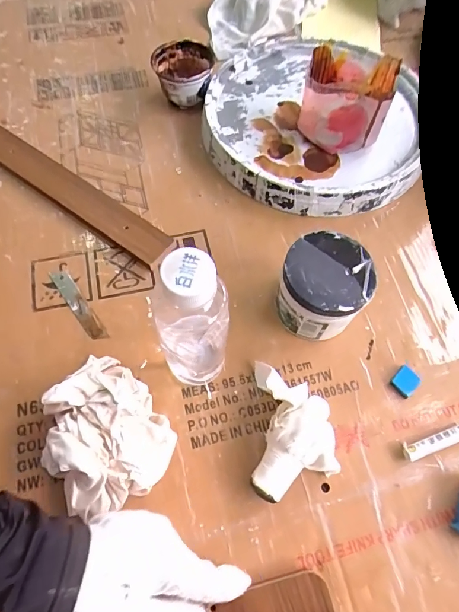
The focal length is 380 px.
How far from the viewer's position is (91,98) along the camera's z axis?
1.679ft

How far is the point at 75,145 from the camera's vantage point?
49.1 centimetres

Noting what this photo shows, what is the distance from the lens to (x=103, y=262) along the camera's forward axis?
0.424 metres

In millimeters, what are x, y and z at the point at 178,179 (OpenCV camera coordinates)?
(-63, -156, 474)

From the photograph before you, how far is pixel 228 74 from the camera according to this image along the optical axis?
498mm

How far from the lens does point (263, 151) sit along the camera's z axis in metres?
0.458

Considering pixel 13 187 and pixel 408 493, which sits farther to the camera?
pixel 13 187

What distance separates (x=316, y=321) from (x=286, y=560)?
0.200 meters

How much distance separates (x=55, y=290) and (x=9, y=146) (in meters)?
0.205

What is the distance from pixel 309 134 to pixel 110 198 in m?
0.245

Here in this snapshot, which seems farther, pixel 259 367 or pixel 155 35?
pixel 155 35

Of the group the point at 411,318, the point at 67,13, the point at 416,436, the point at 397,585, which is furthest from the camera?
the point at 67,13

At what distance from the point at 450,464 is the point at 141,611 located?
0.910 ft

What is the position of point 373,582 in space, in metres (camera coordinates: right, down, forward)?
(0.116, 0.222, 0.308)

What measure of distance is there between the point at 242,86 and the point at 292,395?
40.1cm

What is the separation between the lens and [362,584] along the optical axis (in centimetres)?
30.8

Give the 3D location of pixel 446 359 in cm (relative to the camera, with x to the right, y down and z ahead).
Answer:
(21.8, 5.3, 38.7)

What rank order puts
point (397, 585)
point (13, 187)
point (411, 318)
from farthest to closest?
point (13, 187) → point (411, 318) → point (397, 585)

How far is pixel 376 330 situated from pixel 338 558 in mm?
208

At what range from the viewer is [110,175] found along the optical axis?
467 mm

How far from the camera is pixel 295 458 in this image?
315mm

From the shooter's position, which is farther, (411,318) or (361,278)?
(411,318)

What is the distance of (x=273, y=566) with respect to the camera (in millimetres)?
313
